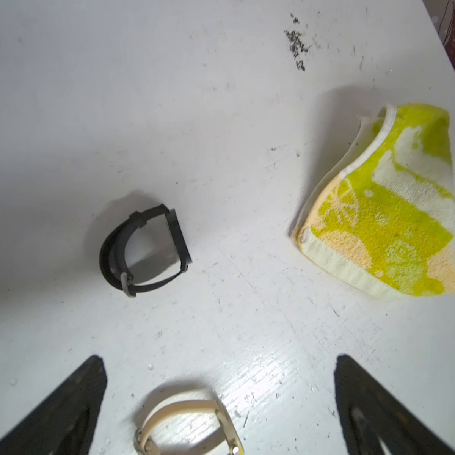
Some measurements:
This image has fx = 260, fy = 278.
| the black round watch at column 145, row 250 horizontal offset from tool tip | left 6 centimeters |
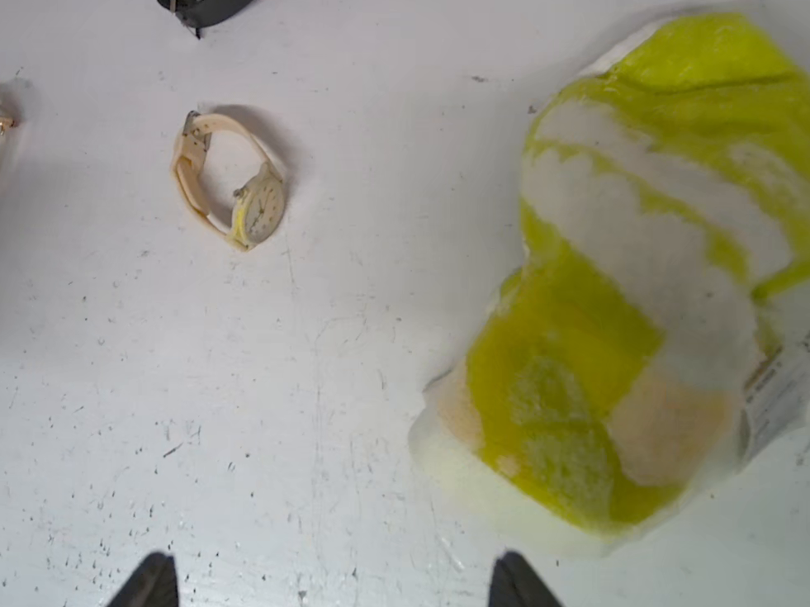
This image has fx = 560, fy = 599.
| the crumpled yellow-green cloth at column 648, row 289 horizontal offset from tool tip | right 7 centimeters |
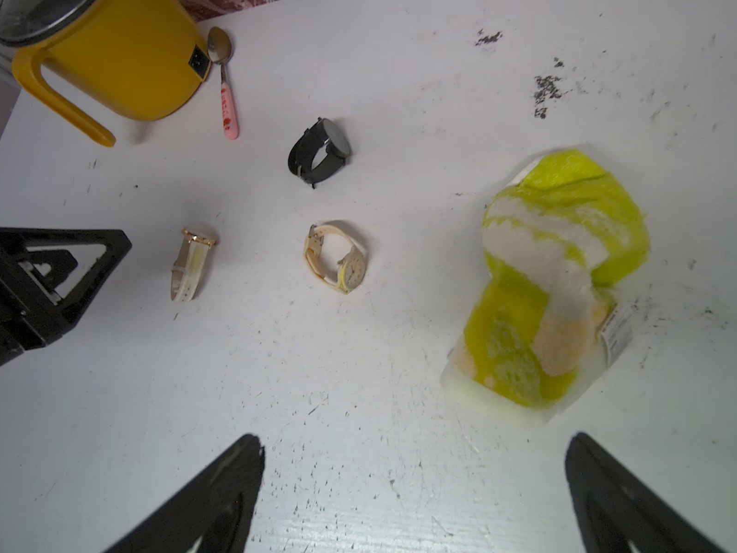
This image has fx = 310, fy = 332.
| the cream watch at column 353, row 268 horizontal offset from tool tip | left 6 centimeters |
